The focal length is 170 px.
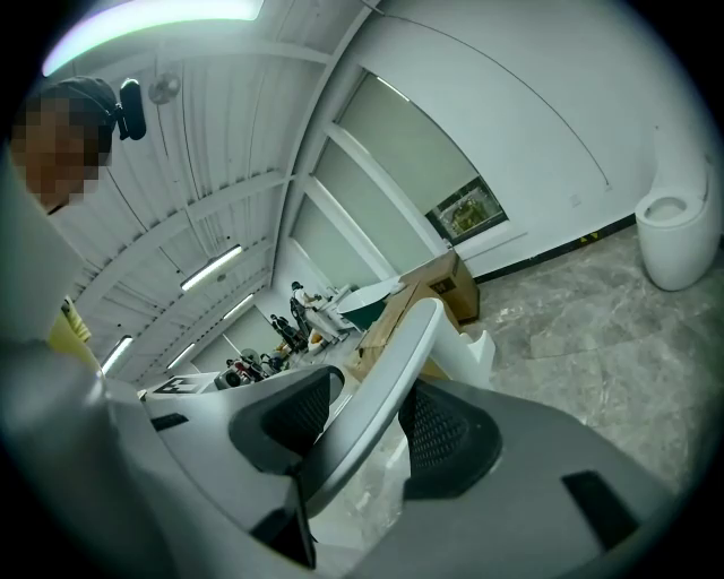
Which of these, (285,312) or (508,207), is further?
(285,312)

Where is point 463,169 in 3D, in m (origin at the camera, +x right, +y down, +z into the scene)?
(0.907, -1.093, 1.236)

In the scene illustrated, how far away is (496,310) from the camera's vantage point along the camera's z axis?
1.214 m

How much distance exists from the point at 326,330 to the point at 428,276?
98.71 inches

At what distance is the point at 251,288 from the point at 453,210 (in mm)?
5546

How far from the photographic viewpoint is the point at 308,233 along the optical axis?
3157 mm

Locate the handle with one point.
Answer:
(391,379)

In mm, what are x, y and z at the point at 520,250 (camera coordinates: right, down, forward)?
(1437, -355, 1216)

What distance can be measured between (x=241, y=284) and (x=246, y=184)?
3.665m

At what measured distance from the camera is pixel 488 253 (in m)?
1.439

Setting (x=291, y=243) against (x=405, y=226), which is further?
(x=291, y=243)

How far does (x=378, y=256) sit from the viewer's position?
2.423 m

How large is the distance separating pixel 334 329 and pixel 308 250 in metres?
1.758

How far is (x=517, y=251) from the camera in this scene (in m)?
1.241

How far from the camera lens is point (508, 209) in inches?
43.81

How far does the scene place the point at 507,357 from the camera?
2.793ft

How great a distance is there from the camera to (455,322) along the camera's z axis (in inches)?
43.79

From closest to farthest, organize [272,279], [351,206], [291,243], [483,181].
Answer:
[483,181] < [351,206] < [291,243] < [272,279]
